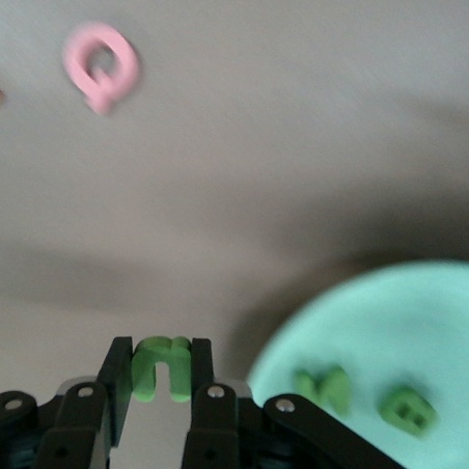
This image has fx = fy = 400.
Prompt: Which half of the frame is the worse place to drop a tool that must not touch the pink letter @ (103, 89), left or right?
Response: Left

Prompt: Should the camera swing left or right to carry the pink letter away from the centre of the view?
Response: Right

